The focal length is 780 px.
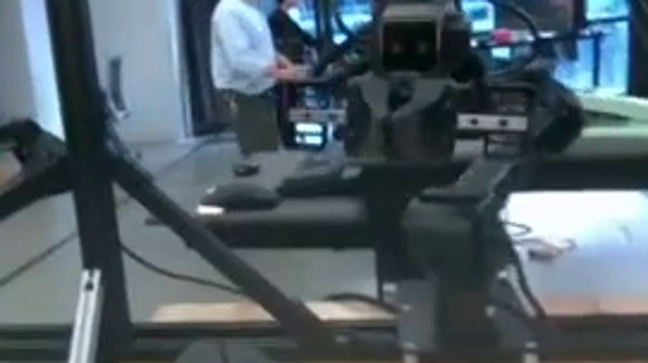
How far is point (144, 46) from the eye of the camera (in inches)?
202.97

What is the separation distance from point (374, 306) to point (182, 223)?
256 mm

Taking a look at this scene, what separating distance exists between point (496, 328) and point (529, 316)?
42 millimetres

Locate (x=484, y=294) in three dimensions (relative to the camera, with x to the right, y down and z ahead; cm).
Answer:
(14.6, 10.9, 78.0)

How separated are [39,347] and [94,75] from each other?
31.2cm

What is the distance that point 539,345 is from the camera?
0.77 meters

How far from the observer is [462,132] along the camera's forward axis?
624 millimetres

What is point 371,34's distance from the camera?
656 mm

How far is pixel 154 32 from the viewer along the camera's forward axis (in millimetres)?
5169

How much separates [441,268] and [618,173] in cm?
37.9

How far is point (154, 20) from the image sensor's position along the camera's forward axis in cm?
516.4

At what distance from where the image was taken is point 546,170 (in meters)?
1.07

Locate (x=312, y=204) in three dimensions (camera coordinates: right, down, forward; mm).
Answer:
(-23, 35, 1191)

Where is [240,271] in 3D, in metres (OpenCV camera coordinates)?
(-0.087, 0.091, 0.791)

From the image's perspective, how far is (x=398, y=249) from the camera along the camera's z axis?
1.11 metres

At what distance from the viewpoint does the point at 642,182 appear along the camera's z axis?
1058mm

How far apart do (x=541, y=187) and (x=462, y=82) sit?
1.599 ft
